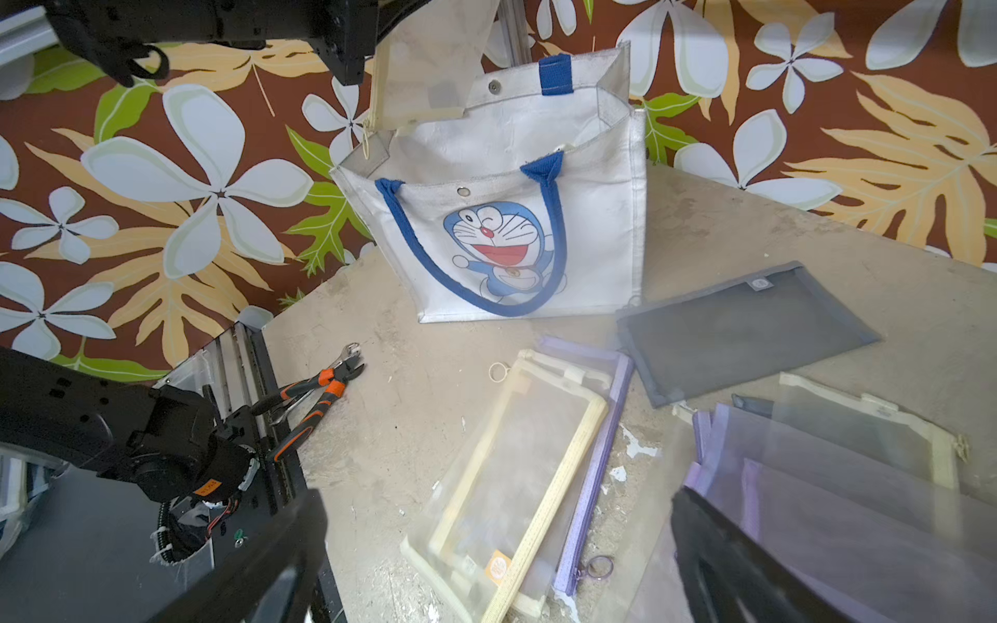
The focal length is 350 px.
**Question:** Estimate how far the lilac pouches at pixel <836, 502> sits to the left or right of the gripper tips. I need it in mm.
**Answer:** 245 millimeters to the right

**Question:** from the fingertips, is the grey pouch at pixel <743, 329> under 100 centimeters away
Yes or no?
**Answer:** Yes

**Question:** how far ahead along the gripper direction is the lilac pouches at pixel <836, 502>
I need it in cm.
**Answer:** 10.8 centimeters

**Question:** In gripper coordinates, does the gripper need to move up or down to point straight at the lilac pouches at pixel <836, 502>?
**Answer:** Down

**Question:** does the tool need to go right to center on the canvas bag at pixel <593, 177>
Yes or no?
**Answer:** Yes

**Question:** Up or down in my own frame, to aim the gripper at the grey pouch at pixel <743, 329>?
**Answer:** Down

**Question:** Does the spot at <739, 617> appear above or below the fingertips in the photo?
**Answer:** Below

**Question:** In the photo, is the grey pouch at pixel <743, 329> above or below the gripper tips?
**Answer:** Above

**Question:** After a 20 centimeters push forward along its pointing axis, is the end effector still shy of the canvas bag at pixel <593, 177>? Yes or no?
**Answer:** Yes

